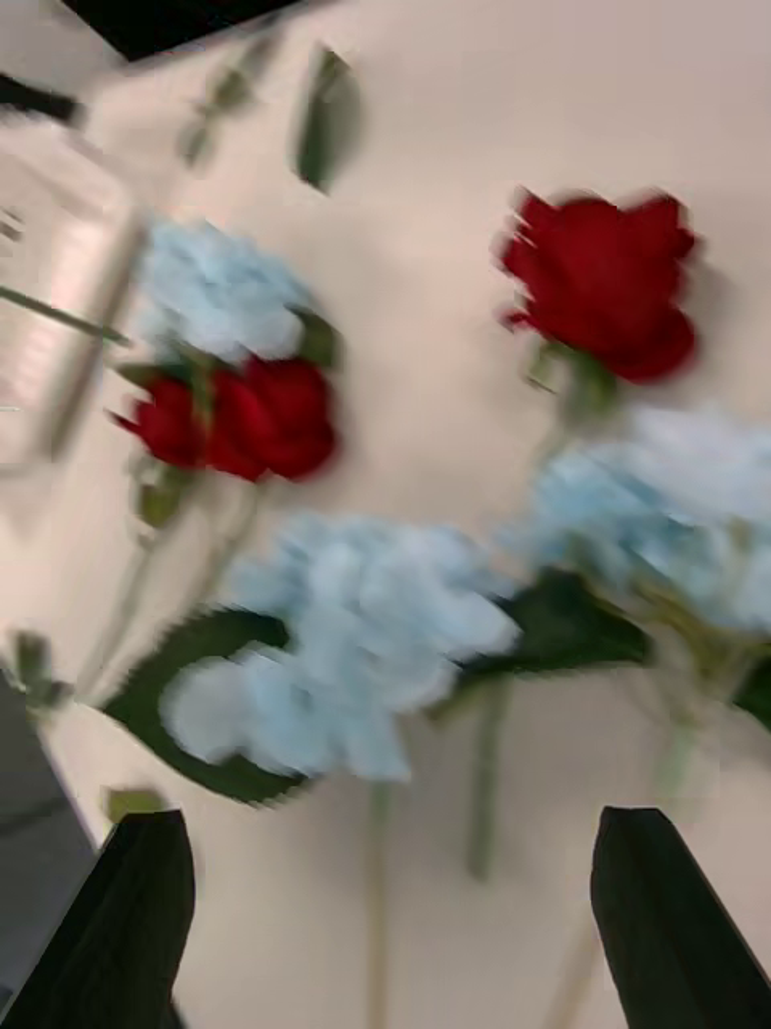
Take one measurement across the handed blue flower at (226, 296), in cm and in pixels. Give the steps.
Actual size ≈ 7.7 cm
Edge pixels: (221, 356), (232, 238)
Size in pixels = √((232 - 221)² + (356 - 238)²) = 119 px
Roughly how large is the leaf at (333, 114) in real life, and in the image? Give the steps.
Actual size ≈ 10.2 cm
Edge pixels: (315, 187), (346, 64)
Size in pixels = √((346 - 315)² + (187 - 64)²) = 127 px
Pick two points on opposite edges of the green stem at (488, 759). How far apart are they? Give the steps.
Actual size ≈ 8.6 cm
Edge pixels: (476, 878), (496, 686)
Size in pixels = √((496 - 476)² + (878 - 686)²) = 193 px
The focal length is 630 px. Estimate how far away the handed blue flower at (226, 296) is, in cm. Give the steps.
Distance from the camera = focal length × actual size / size in pixels = 630 × 7.7 / 119 = 40.8 cm
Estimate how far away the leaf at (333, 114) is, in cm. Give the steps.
Distance from the camera = focal length × actual size / size in pixels = 630 × 10.2 / 127 = 50.6 cm
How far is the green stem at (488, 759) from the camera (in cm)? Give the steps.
Distance from the camera = focal length × actual size / size in pixels = 630 × 8.6 / 193 = 28.1 cm
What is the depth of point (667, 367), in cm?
26.3
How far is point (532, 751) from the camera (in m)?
0.282
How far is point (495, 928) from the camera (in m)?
0.275
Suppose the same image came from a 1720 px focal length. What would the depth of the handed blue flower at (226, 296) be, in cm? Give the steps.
Distance from the camera = focal length × actual size / size in pixels = 1720 × 7.7 / 119 = 111.3 cm
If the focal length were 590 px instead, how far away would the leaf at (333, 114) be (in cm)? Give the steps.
Distance from the camera = focal length × actual size / size in pixels = 590 × 10.2 / 127 = 47.4 cm
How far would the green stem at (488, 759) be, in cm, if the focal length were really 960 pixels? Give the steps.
Distance from the camera = focal length × actual size / size in pixels = 960 × 8.6 / 193 = 42.8 cm
